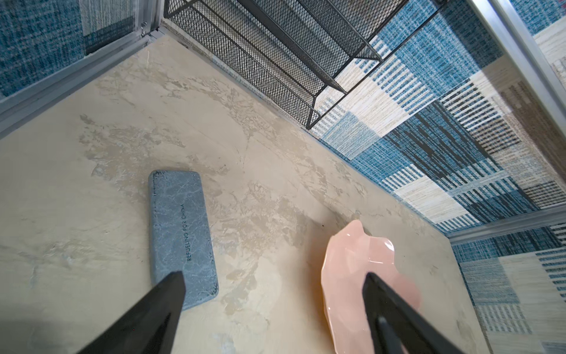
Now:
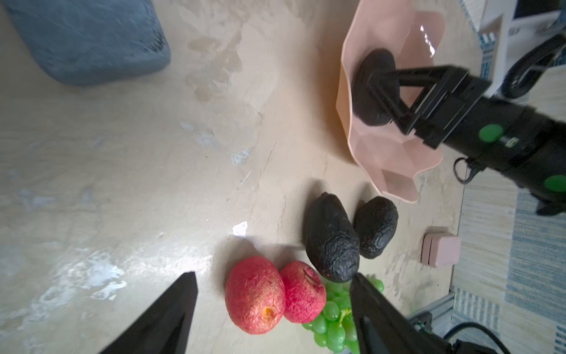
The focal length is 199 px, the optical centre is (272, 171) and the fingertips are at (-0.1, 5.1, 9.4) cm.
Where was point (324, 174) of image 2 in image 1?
out of view
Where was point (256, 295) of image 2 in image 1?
out of view
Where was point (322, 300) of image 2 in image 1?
out of view
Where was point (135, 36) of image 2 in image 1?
[204, 287]
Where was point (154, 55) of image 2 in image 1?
[211, 296]
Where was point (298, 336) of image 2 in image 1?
out of view
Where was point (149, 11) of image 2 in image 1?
[213, 272]
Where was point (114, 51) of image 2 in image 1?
[193, 298]
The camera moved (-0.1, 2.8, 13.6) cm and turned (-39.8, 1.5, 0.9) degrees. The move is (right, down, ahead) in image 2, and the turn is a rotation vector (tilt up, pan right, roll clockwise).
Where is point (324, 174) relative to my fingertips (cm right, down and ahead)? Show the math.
Match in image 1: out of view, so can't triangulate
Estimated depth ≈ 26.5 cm
Right of the camera = (x - centre x) · depth / focal length = (324 - 272) · 26.5 / 199 = 6.9 cm
Down from the camera = (y - centre y) · depth / focal length = (174 - 171) · 26.5 / 199 = 0.4 cm
Offset = (right, down, depth) - fingertips = (6.9, 0.4, 26.5) - (-0.1, 5.1, 9.4) = (7.0, -4.7, 17.1) cm
Would the fingertips close on that exact spot? no
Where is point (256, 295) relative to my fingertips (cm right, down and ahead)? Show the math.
Match in image 1: out of view, so can't triangulate
Estimated depth ≈ 16.3 cm
Right of the camera ≈ -1.3 cm
Down from the camera ≈ 9.6 cm
Offset = (right, down, depth) - fingertips = (-1.3, 9.6, 16.3) - (-0.1, 5.1, 9.4) = (-1.2, 4.5, 6.9) cm
Would the fingertips close on that exact spot? no
